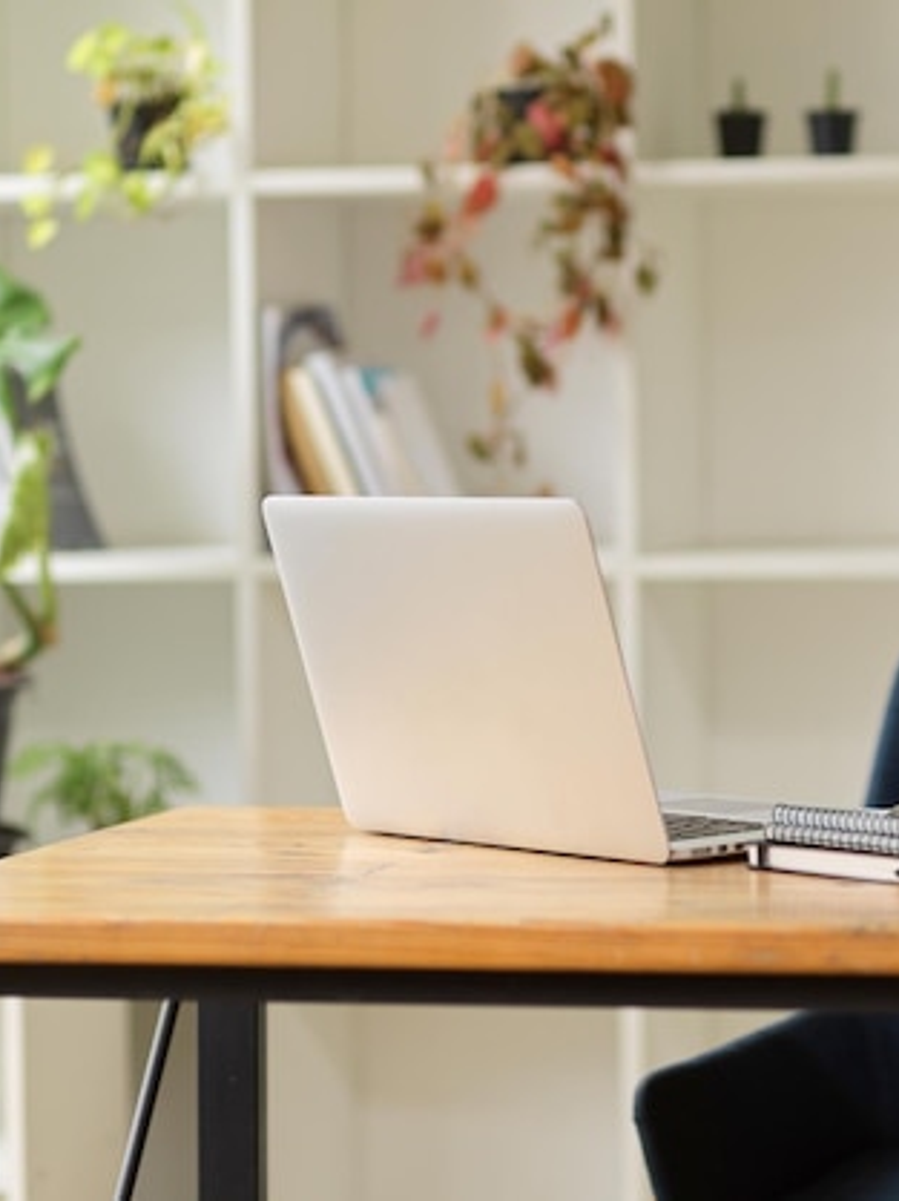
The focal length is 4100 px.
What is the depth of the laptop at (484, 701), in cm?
307.9
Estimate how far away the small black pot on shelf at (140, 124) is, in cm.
563.1
